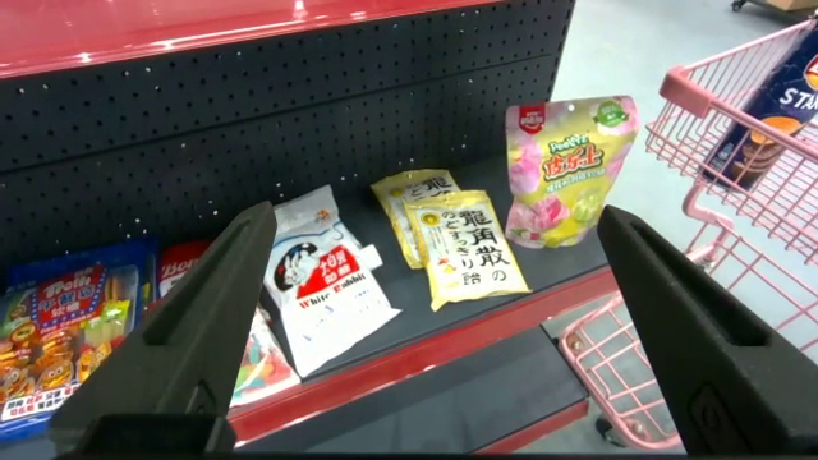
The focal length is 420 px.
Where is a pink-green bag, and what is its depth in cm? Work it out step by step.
Pixel: (570, 173)
Edges: (571, 100), (571, 244)
Apparent size = 244 − 100 = 144 px
Physical size ≈ 20.0 cm
Depth = focal length × physical size ÷ apparent size = 420 × 20.0 ÷ 144 = 58.3 cm
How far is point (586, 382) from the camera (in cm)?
85.2
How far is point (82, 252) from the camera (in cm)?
55.7
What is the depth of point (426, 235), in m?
0.579
